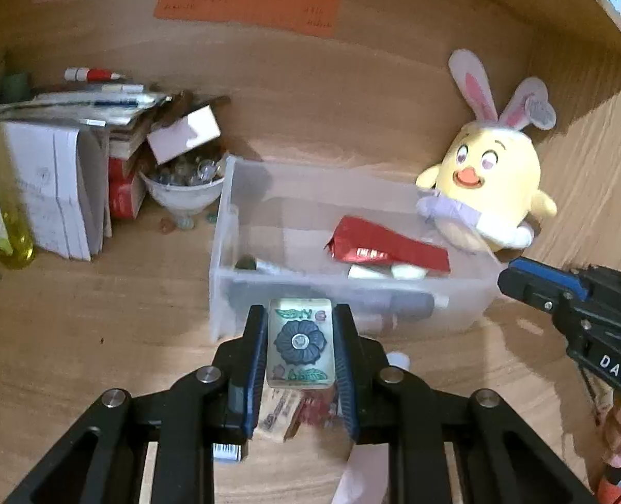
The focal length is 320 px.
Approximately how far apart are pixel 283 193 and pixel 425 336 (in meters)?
0.21

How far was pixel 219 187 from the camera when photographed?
1.030 ft

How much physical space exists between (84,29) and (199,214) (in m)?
0.28

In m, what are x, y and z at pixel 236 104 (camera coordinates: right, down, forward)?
(-0.088, -0.177, 0.346)

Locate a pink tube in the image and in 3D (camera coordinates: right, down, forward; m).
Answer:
[356,495], at (0.029, 0.152, 0.153)

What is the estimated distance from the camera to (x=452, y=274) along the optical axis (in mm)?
335

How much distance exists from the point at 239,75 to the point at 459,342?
37.7 cm

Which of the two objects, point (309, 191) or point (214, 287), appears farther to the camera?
point (309, 191)

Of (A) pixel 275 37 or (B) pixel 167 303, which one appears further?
(A) pixel 275 37

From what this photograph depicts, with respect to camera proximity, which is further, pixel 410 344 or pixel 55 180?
pixel 410 344

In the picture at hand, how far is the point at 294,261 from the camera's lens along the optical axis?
0.32 m

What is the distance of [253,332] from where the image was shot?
0.10 metres

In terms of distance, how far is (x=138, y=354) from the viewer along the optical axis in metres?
0.20

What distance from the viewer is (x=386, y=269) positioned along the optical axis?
0.32 meters

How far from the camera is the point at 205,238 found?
12.64 inches

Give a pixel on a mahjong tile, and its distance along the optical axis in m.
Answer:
[300, 343], 0.116 m

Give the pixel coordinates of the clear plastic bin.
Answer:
(224, 273)

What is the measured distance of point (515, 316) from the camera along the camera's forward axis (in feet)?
1.08

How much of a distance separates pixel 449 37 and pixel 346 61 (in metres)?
0.15

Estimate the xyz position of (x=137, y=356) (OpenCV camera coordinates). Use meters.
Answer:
(-0.128, 0.080, 0.203)
